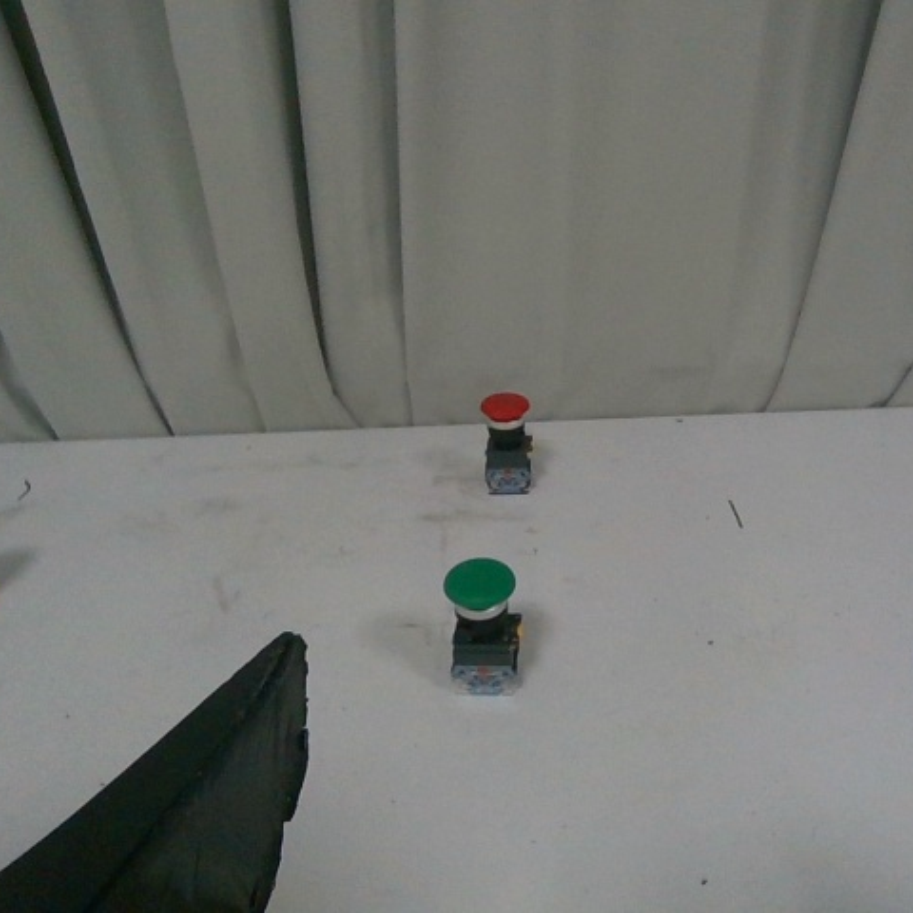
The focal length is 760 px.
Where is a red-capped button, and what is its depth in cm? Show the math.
Pixel: (505, 407)
Endpoints: (482, 407), (529, 407)
Size in pixels = 529 − 482 = 47 px
Physical size ≈ 3.6 cm
Depth = focal length × physical size ÷ size in pixels = 760 × 3.6 ÷ 47 = 58.2 cm
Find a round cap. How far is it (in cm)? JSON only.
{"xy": [478, 584], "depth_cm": 40.1}
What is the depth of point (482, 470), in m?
0.65
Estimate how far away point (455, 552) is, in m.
0.55
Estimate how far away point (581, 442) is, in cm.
68.2
